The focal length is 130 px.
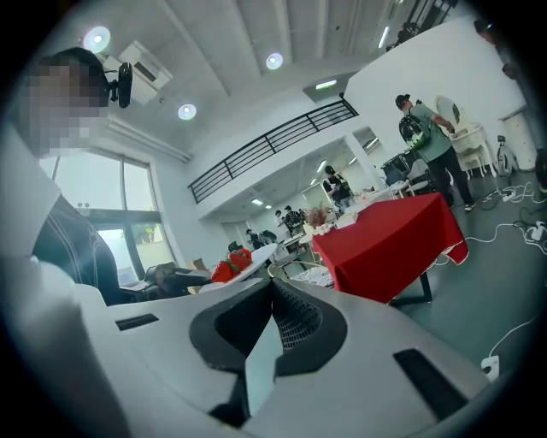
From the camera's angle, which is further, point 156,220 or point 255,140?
point 255,140

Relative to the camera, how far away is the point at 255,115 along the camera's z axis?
3.713m

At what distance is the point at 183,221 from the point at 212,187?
1.404 metres

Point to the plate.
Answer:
[255,254]

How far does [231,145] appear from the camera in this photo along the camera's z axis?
150.74 inches

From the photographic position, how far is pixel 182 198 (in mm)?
3526

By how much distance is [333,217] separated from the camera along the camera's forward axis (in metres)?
2.707

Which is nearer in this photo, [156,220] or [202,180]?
[156,220]

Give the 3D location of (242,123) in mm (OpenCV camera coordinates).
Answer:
(-1100, -3157, 3771)

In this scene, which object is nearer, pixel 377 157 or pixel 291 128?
pixel 291 128

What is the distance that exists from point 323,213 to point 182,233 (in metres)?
3.513

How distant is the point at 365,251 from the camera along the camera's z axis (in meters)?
0.433

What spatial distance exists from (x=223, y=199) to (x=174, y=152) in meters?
2.440

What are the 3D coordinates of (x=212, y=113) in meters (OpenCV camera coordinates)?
(-2.337, -3.873, 3.806)

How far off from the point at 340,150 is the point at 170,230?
6542 mm

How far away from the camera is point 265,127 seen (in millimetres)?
3671

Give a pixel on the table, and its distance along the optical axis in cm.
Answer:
(389, 243), 41.4 cm

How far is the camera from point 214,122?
3869 millimetres

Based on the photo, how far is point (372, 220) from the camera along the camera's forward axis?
2.266ft
